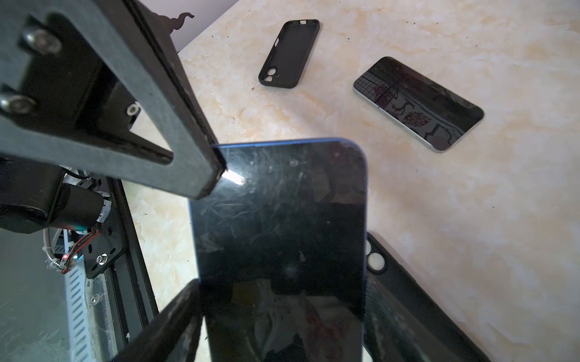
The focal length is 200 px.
### How far is the spot at pixel 302,255 from me, looking through this camera?
8 cm.

### How far is the spot at pixel 106,219 from me, looking through this camera?
34 cm.

### How far is the spot at pixel 356,42 from me, looking through this camera?
34 cm.

### How far is the spot at pixel 477,96 from me, looking through this camera?
25 cm.

### How far is the spot at pixel 395,207 from me, looking through this camera?
23 cm.

### How far is the spot at pixel 107,193 from me, looking through this camera?
36 cm.

